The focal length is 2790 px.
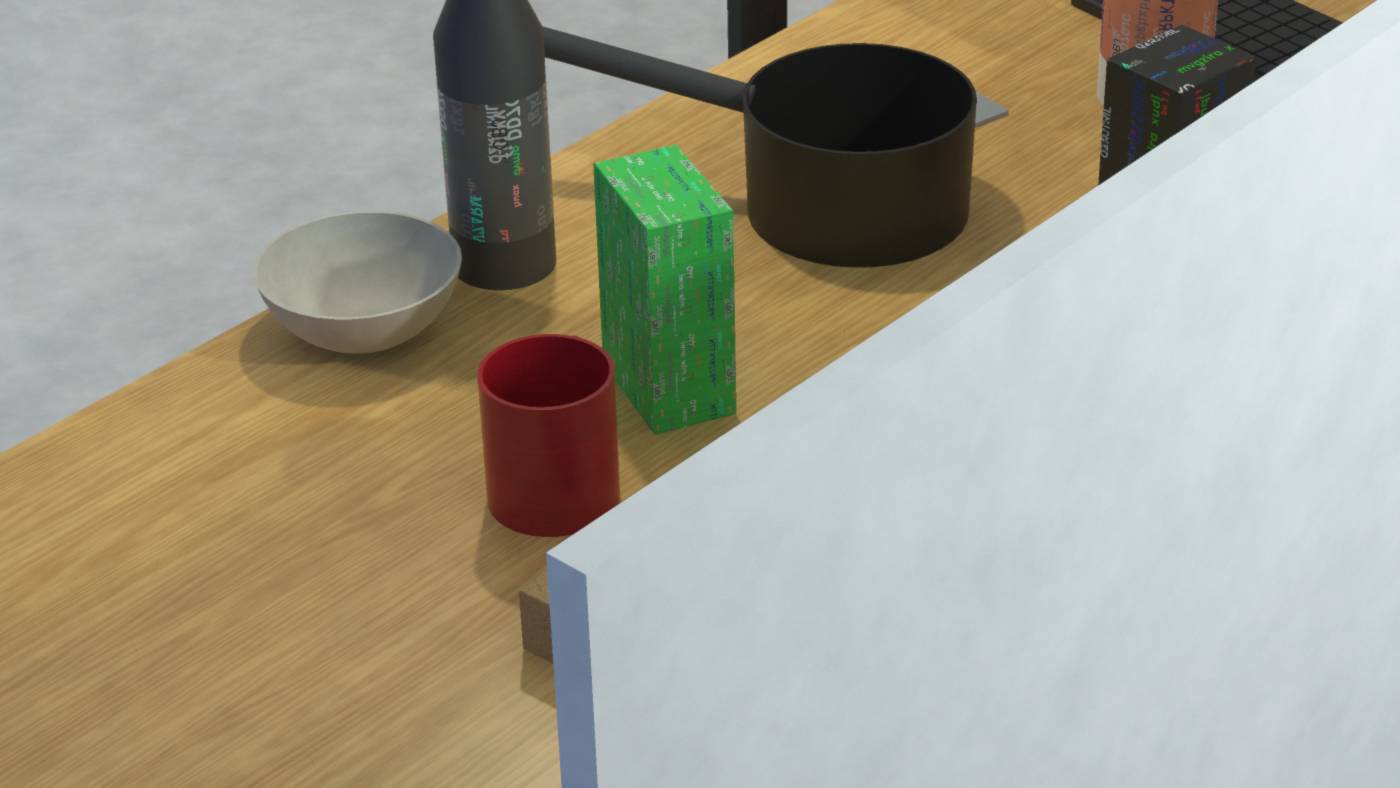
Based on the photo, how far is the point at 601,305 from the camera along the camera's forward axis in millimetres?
1880

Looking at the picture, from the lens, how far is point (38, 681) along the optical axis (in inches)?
64.66

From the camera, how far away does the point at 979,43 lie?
7.525 feet

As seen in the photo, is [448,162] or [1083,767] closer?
[1083,767]

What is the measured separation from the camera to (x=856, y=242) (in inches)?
78.53

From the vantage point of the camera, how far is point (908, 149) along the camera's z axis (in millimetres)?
1956

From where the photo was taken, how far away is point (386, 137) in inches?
144.52

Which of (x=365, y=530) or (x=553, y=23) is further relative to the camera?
(x=553, y=23)

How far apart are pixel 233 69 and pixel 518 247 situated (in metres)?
1.966

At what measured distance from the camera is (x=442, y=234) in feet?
6.423

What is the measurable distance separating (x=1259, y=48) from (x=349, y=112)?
1.754 meters

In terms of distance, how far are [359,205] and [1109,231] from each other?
2.412 meters

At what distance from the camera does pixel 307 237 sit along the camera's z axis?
1973 millimetres

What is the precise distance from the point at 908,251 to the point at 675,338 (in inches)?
10.69

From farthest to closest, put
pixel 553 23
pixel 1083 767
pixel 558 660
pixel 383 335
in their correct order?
1. pixel 553 23
2. pixel 383 335
3. pixel 1083 767
4. pixel 558 660

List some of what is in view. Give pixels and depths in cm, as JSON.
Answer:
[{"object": "mug", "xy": [549, 447], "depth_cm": 171.0}, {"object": "bowl", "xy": [358, 278], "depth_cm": 198.6}]

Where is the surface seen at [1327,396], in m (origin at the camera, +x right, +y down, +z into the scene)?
(0.325, 0.001, 1.441)

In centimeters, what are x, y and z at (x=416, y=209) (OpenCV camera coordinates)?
(-35.8, -23.3, 351.4)
